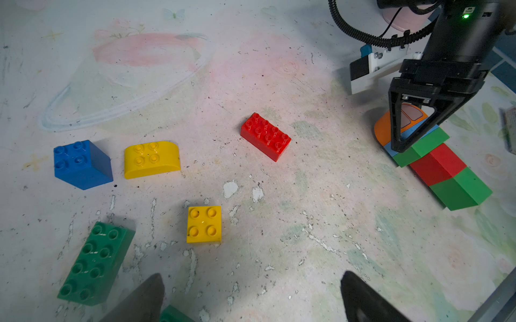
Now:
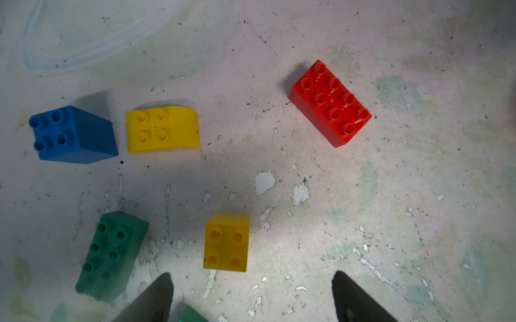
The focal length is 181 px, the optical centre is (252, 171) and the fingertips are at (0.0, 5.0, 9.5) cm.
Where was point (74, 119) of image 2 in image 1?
[89, 148]
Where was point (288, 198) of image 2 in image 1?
[249, 198]
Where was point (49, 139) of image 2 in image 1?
[67, 160]
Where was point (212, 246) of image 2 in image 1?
[193, 222]
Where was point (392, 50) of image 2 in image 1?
[297, 109]
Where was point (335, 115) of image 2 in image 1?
[269, 138]
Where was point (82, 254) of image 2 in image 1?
[64, 270]
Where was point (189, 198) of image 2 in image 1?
[172, 207]
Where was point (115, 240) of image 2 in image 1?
[107, 239]
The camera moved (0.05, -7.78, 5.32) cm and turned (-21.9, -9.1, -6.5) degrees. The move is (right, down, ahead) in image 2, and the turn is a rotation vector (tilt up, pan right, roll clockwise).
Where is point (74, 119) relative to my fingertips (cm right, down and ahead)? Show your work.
Same point in image 1: (89, 148)
Lens distortion: small
With the camera's turn undone = (89, 148) rotated by (21.9, 9.1, 6.5) degrees = (124, 60)
Parallax in y = 60 - 119 = -59 px
Pixels from centre = 60 - 171 = -111 px
Depth = (focal length * move down - pixels from centre * move ahead) / parallax = (181 * (-7.78) - (-111) * 5.32) / (-59) = (-1408.18 - (-590.52)) / (-59) = -817.66 / (-59) = 13.9 cm
Right of the camera = (x - centre x) * depth / focal length = (74 - 252) * 13.9 / 181 = -13.7 cm
Down from the camera = (y - centre y) * depth / focal length = (119 - 171) * 13.9 / 181 = -4.0 cm
Offset = (right, down, depth) - fingertips = (-13.7, -4.0, 13.9) - (0.0, 5.0, 9.5) = (-13.7, -9.0, 4.4) cm
Between the fingers? no
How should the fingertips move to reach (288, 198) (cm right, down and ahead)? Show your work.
Same point in image 1: (249, 198)
Lens distortion: small
With the camera's turn undone = (249, 198) rotated by (21.9, 9.1, 6.5) degrees = (279, 129)
Parallax in y = 129 - 198 = -69 px
Pixels from centre = 129 - 171 = -42 px
Depth = (focal length * move down - pixels from centre * move ahead) / parallax = (181 * (-7.78) - (-42) * 5.32) / (-69) = (-1408.18 - (-223.44)) / (-69) = -1184.74 / (-69) = 17.2 cm
Right of the camera ≈ 3.5 cm
Down from the camera ≈ 2.4 cm
Offset = (right, down, depth) - fingertips = (3.5, 2.4, 17.2) - (0.0, 5.0, 9.5) = (3.5, -2.6, 7.7) cm
Between the fingers? no
